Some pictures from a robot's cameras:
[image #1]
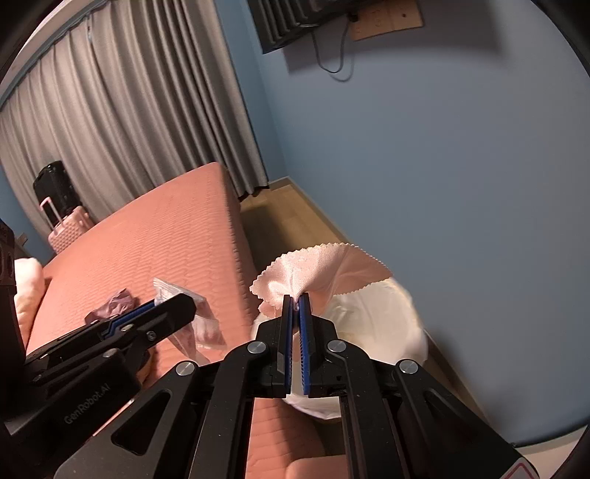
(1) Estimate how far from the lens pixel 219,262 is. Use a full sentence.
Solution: The estimated depth of pixel 219,262 from the camera is 509 mm.
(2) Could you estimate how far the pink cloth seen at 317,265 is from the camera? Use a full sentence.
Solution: Measured from the camera, the pink cloth seen at 317,265 is 124 mm away.
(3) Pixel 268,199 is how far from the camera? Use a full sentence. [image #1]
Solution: Pixel 268,199 sits 1746 mm from the camera.
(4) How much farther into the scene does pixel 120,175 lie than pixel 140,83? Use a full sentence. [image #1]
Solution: Measured from the camera, pixel 120,175 sits behind pixel 140,83 by 271 mm.
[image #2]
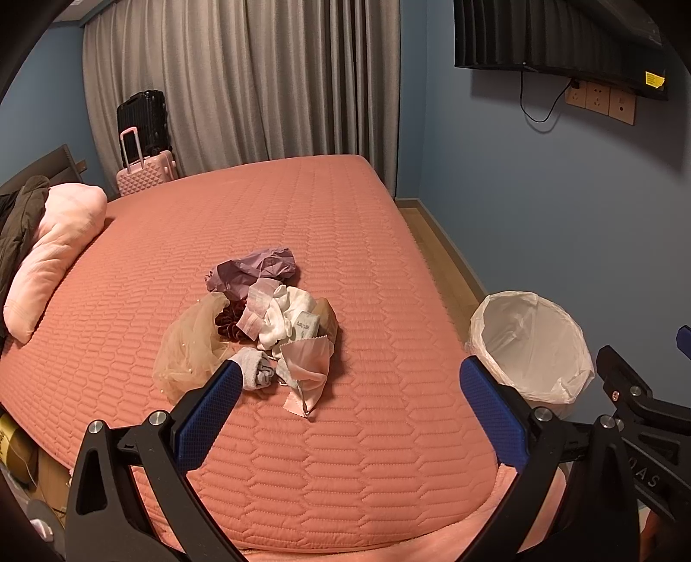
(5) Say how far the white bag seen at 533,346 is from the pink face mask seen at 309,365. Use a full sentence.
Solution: The real-world distance between the white bag seen at 533,346 and the pink face mask seen at 309,365 is approximately 481 mm.
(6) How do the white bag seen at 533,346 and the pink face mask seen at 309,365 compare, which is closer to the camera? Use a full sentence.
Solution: Between the white bag seen at 533,346 and the pink face mask seen at 309,365, the one more in the foreground is the pink face mask.
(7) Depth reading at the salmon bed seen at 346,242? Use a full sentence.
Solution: The estimated depth of the salmon bed seen at 346,242 from the camera is 597 mm.
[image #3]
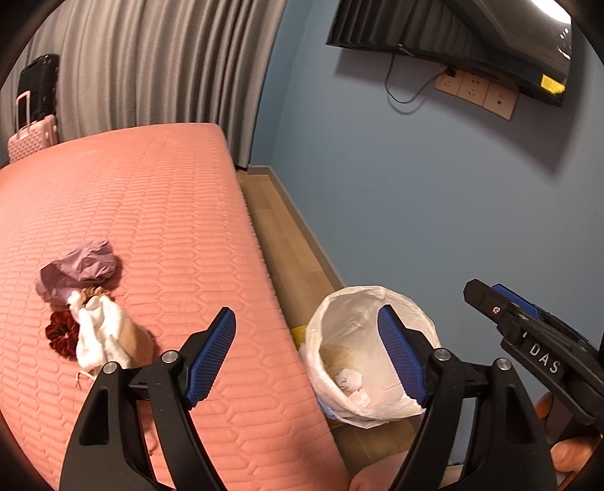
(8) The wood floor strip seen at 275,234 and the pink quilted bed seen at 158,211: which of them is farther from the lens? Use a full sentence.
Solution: Measured from the camera, the farther of the wood floor strip seen at 275,234 and the pink quilted bed seen at 158,211 is the wood floor strip.
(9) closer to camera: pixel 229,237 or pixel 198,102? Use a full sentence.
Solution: Between pixel 229,237 and pixel 198,102, the one that comes first in depth is pixel 229,237.
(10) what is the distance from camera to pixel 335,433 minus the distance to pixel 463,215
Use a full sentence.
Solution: The depth of pixel 335,433 exceeds that of pixel 463,215 by 82 mm.
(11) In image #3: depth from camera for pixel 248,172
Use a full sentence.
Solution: The depth at pixel 248,172 is 1714 mm.
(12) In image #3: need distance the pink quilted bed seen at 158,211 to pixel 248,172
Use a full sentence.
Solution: The 3D distance between the pink quilted bed seen at 158,211 and pixel 248,172 comes to 1385 mm.
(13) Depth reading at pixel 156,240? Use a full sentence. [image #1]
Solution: Pixel 156,240 is at a depth of 660 mm.
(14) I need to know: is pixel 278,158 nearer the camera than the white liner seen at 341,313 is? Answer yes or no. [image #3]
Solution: no
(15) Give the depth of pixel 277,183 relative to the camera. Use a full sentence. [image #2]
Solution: Seen from the camera, pixel 277,183 lies at a depth of 936 mm.
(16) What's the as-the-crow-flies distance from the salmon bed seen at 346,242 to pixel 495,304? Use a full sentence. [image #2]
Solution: The actual distance between the salmon bed seen at 346,242 and pixel 495,304 is close to 345 mm.
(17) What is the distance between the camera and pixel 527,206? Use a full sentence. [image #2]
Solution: Pixel 527,206 lies at roughly 749 mm from the camera.
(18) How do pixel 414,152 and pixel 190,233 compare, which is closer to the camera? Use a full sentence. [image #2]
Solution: Comparing pixel 414,152 and pixel 190,233, the smaller distance from the camera belongs to pixel 190,233.
